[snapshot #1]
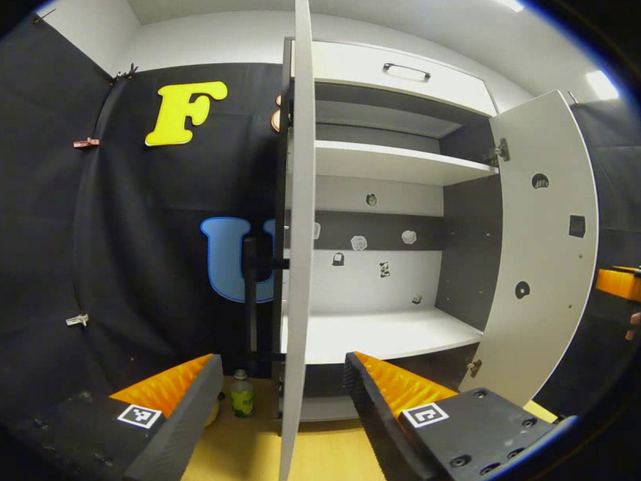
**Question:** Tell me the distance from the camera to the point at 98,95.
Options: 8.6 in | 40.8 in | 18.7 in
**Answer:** 18.7 in

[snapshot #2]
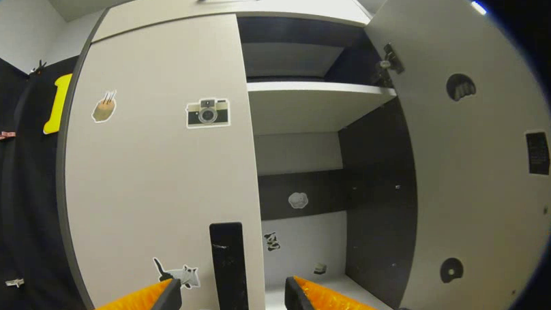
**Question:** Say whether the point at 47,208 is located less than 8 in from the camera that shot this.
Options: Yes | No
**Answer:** No

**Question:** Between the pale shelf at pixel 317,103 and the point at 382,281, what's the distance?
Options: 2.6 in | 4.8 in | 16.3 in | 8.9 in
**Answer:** 16.3 in

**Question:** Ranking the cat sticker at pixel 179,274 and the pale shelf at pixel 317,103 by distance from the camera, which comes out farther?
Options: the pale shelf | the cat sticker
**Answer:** the pale shelf

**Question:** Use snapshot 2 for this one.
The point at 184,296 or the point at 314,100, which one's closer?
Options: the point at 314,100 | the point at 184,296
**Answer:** the point at 184,296

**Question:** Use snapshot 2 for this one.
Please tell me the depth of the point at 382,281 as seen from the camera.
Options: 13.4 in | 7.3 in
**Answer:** 13.4 in

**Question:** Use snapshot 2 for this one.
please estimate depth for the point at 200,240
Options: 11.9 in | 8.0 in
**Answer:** 8.0 in

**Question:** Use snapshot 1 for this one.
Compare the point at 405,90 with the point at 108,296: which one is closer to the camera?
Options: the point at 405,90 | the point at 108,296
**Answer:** the point at 405,90

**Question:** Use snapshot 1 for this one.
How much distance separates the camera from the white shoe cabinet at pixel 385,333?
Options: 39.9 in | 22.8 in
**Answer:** 22.8 in

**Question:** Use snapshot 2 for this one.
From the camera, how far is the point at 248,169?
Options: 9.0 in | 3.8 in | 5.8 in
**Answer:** 9.0 in

